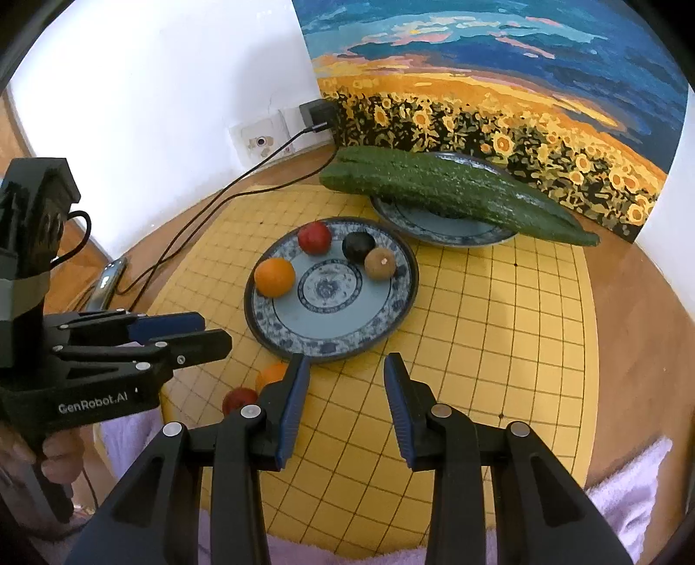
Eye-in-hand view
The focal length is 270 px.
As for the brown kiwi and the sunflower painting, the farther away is the sunflower painting.
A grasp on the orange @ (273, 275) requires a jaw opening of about 35 mm.
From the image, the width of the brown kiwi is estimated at 25 mm.
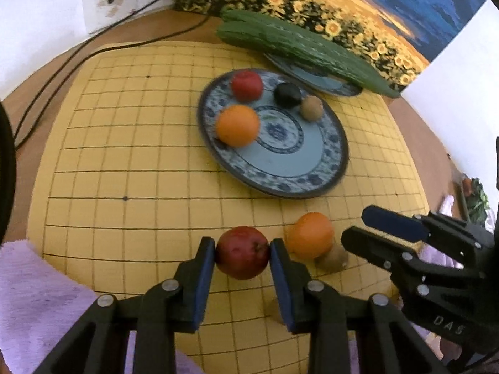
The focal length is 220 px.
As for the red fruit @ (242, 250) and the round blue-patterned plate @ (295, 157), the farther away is the round blue-patterned plate.
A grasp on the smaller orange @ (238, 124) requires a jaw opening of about 33 mm.
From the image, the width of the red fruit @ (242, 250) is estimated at 29 mm.
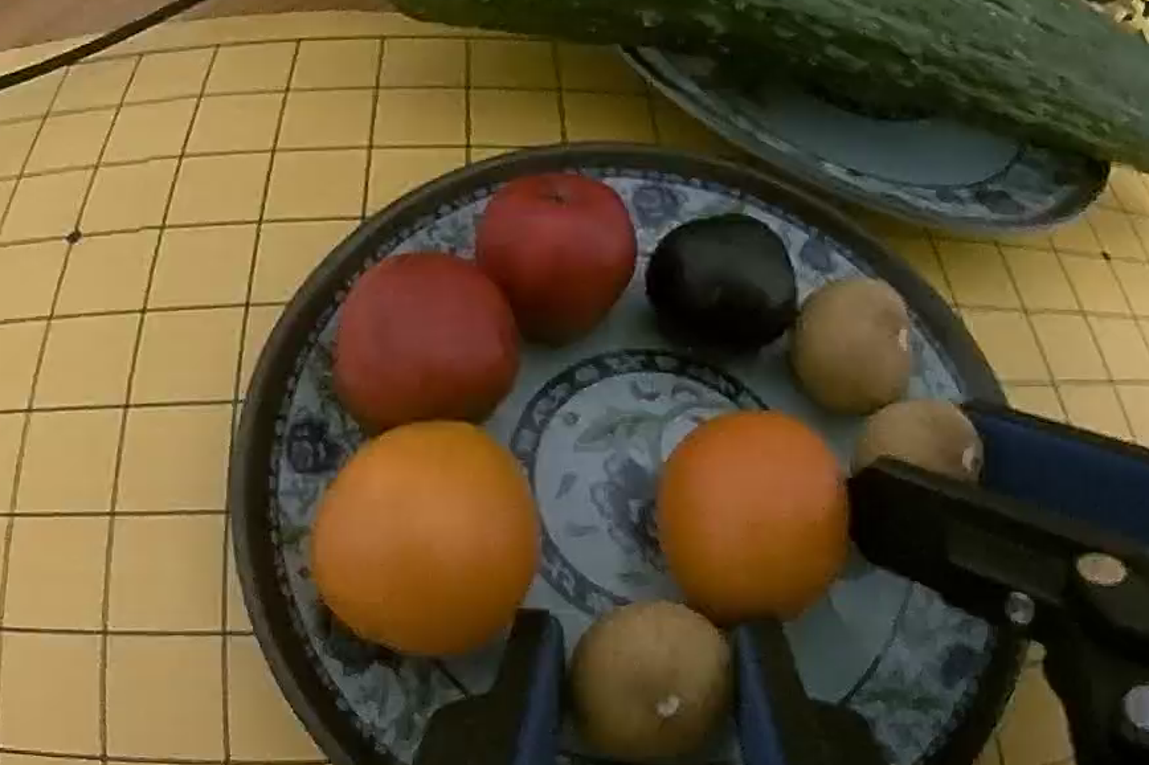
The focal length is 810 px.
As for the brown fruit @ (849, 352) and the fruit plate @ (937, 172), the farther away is the fruit plate.
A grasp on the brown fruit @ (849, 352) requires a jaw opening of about 23 mm.
